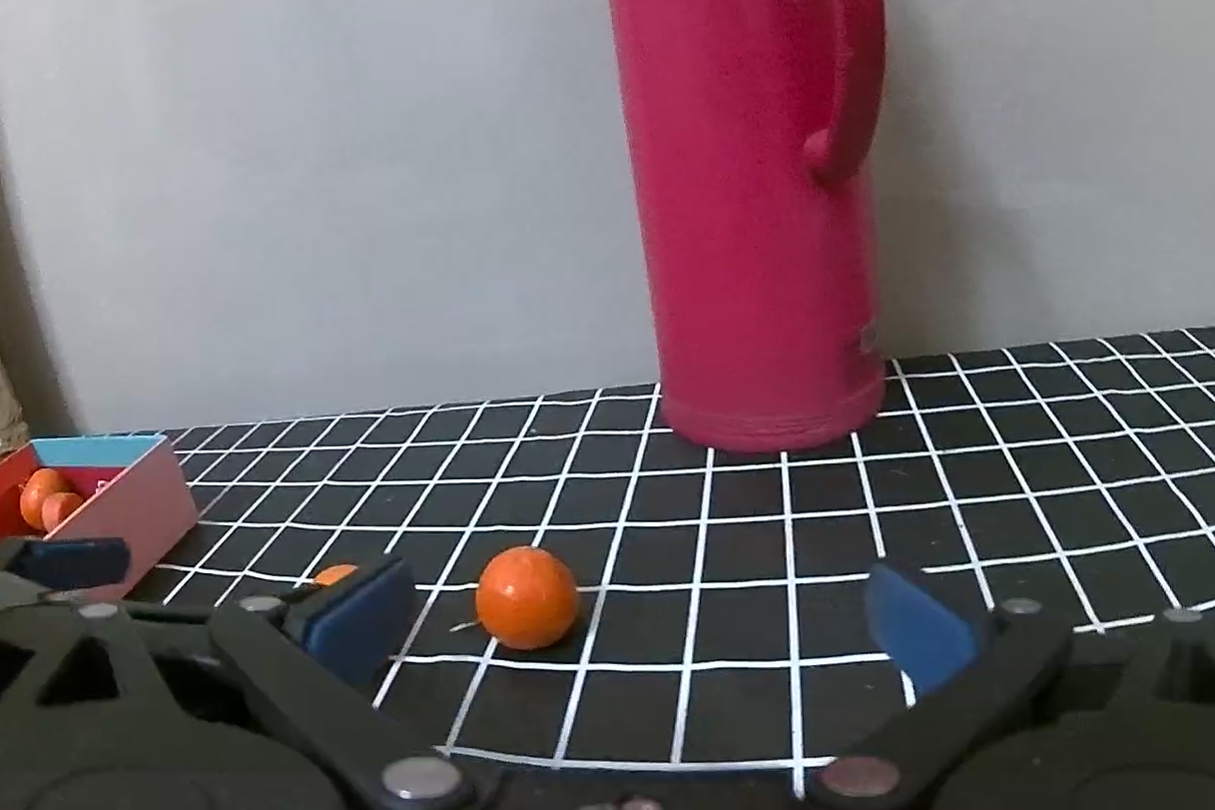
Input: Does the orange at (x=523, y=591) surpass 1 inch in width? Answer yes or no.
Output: yes
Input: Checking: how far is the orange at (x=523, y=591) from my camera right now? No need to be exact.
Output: I'd say 10 inches.
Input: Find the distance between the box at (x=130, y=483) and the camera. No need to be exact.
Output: The depth is 13 inches.
